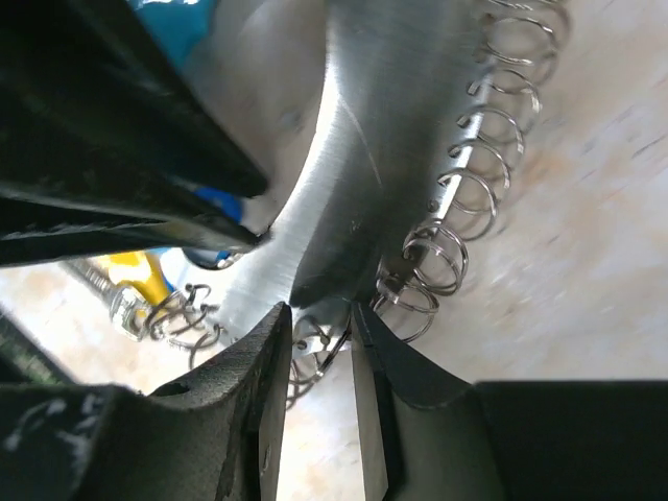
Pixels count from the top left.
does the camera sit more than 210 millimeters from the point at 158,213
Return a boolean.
false
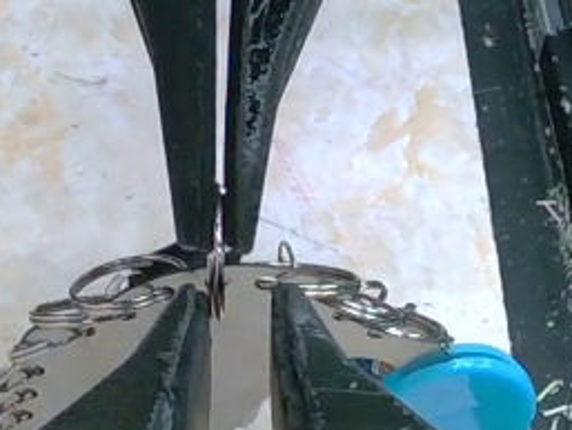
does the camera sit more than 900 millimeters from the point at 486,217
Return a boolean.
false
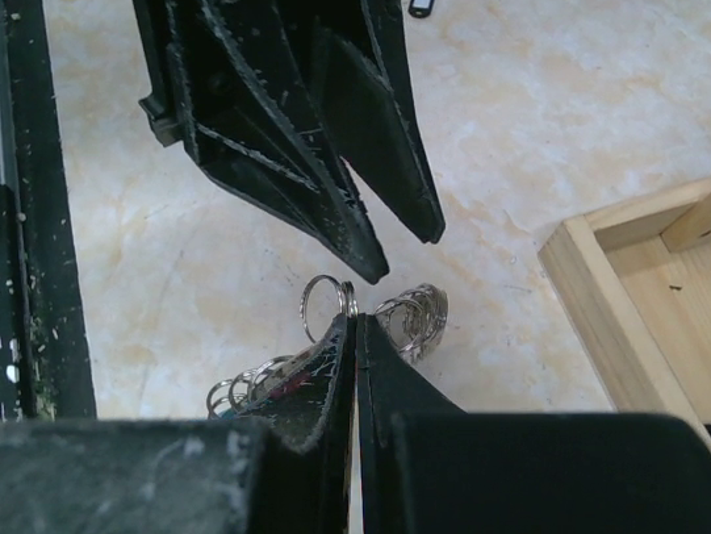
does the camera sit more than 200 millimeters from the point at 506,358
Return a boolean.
true
